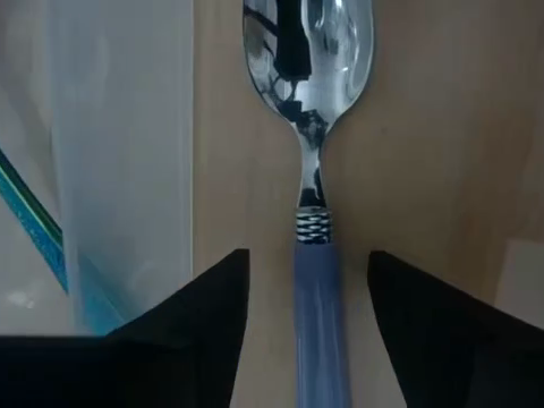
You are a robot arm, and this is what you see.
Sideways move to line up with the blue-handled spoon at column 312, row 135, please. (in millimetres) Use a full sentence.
The arm's lateral step to align the jaws with the blue-handled spoon at column 312, row 135 is 2 mm to the left.
